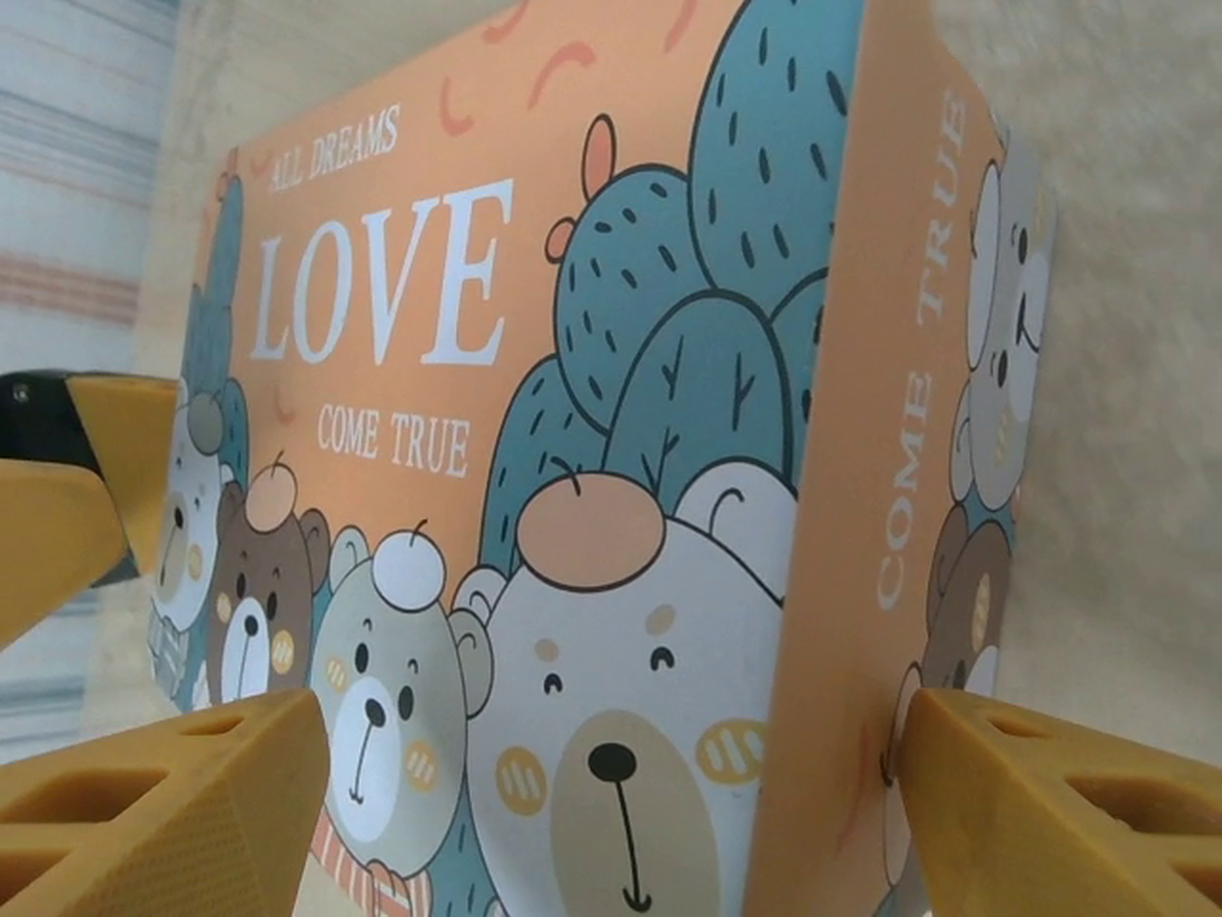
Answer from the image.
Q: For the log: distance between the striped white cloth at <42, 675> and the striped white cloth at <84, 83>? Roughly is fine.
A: Estimated: 427mm.
